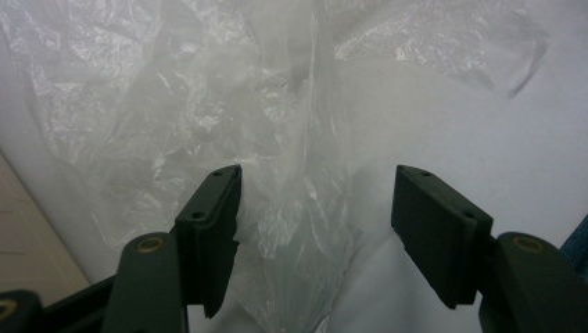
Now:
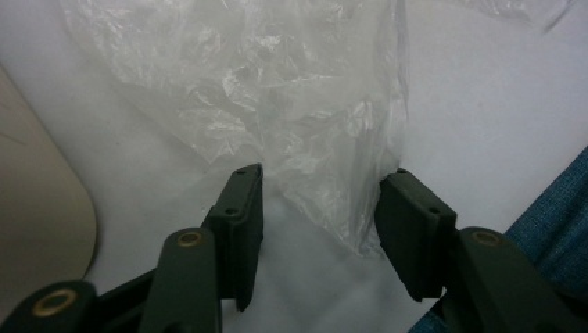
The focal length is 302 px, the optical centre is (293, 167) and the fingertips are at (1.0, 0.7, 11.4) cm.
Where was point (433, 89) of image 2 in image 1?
[430, 146]
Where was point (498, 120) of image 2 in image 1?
[501, 174]
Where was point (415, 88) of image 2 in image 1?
[410, 146]
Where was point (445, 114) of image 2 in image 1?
[445, 172]
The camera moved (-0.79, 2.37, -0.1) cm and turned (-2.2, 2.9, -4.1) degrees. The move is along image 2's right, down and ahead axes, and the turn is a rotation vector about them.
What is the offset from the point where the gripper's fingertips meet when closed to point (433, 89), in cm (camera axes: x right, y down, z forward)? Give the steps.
Same point in image 1: (430, 146)
Lens distortion: small
With the camera's turn undone = (430, 146) rotated by (2.2, -2.9, 4.1) degrees = (414, 144)
Shift in y = 144 - 89 = 55 px
Pixels from centre = 144 - 167 = -23 px
Depth = (focal length * move down - pixels from centre * move ahead) / shift = (302 * 2.37 - (-23) * (-0.1)) / 55 = (715.74 - 2.3) / 55 = 713.44 / 55 = 13.0 cm
Right of the camera = (x - centre x) * depth / focal length = (433 - 293) * 13.0 / 302 = 6.0 cm
Down from the camera = (y - centre y) * depth / focal length = (89 - 167) * 13.0 / 302 = -3.4 cm
Offset = (right, down, depth) - fingertips = (6.0, -3.4, 13.0) - (1.0, 0.7, 11.4) = (5.0, -4.1, 1.6) cm
If I closed now, would that point be between the fingertips? no
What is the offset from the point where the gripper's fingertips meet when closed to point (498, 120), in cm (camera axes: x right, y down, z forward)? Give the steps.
Same point in image 1: (501, 174)
Lens distortion: small
With the camera's turn undone = (501, 174) rotated by (2.2, -2.9, 4.1) degrees = (478, 176)
Shift in y = 176 - 120 = 56 px
Pixels from centre = 176 - 167 = 9 px
Depth = (focal length * move down - pixels from centre * move ahead) / shift = (302 * 2.37 - 9 * (-0.1)) / 56 = (715.74 - (-0.9)) / 56 = 716.64 / 56 = 12.8 cm
Right of the camera = (x - centre x) * depth / focal length = (498 - 293) * 12.8 / 302 = 8.7 cm
Down from the camera = (y - centre y) * depth / focal length = (120 - 167) * 12.8 / 302 = -2.0 cm
Offset = (right, down, depth) - fingertips = (8.7, -2.0, 12.8) - (1.0, 0.7, 11.4) = (7.7, -2.7, 1.4) cm
If I closed now, would that point be between the fingertips? no
